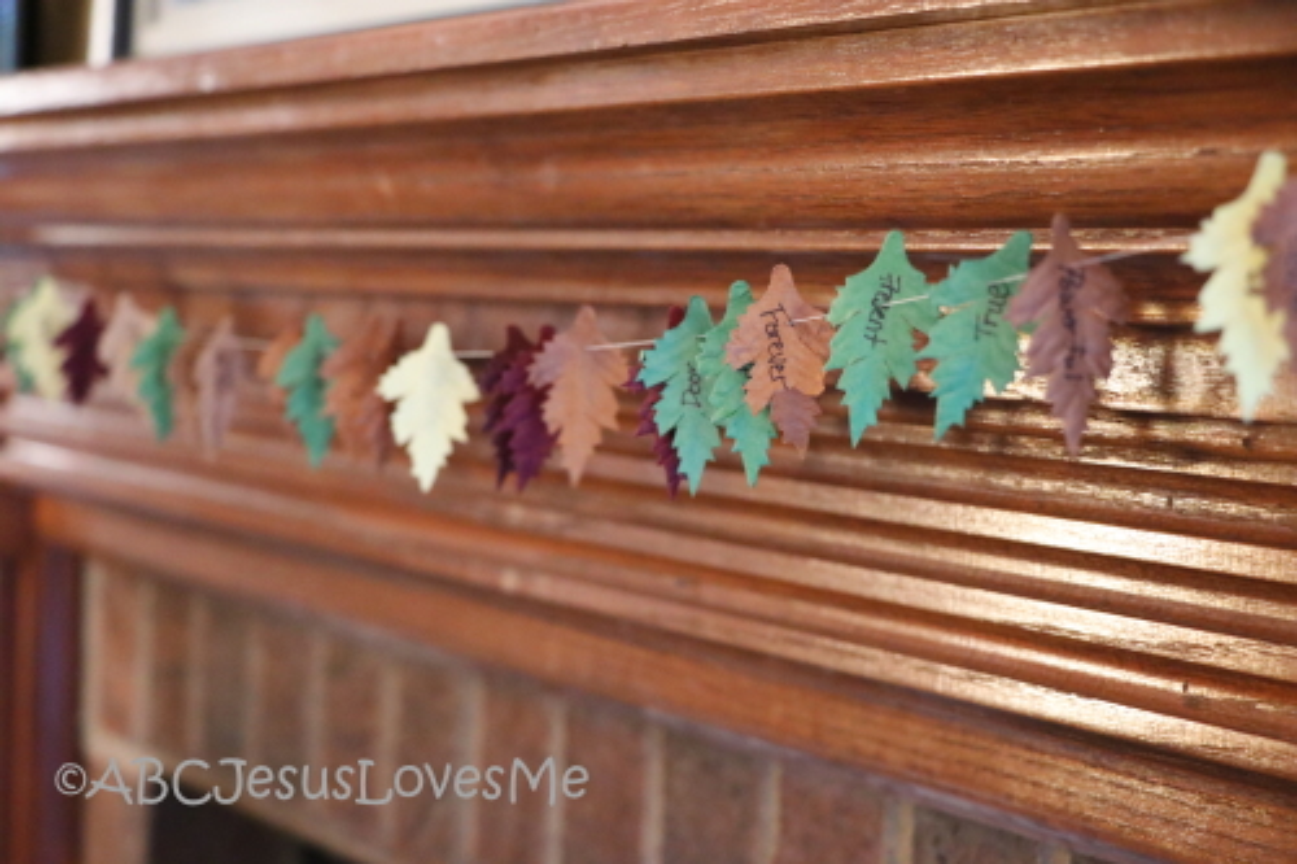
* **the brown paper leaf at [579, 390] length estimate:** 0.120 m
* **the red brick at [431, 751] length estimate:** 0.175 m
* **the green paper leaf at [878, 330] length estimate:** 0.124 m
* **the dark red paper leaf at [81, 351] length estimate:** 0.094 m
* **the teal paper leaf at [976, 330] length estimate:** 0.120 m
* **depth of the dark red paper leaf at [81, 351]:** 1.443 m
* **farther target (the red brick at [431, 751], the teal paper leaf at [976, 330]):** the red brick
